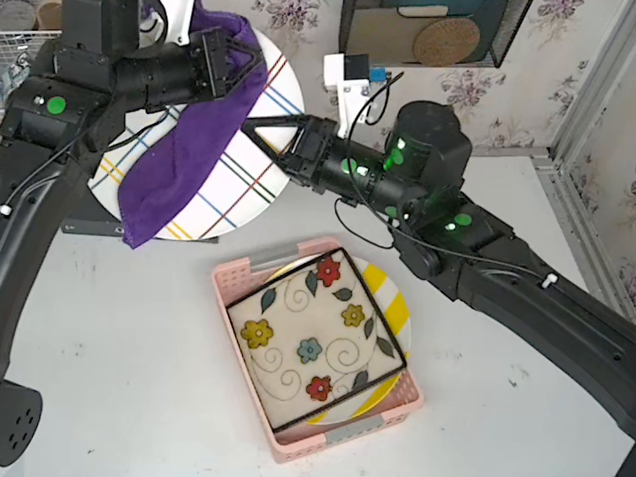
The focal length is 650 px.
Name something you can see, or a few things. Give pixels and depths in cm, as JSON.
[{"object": "pink plastic basket", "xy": [247, 272], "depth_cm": 98.5}, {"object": "round cork coaster", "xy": [440, 42], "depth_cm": 99.0}]
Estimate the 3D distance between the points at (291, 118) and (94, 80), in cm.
21.2
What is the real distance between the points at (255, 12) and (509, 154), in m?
0.593
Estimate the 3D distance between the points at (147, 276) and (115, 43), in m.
0.574
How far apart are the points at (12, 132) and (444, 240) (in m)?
0.377
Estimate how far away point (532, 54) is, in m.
1.103
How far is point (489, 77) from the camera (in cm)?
116.2
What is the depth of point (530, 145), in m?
1.279
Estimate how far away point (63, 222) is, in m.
0.521
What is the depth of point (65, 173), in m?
0.496
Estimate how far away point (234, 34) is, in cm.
66.9
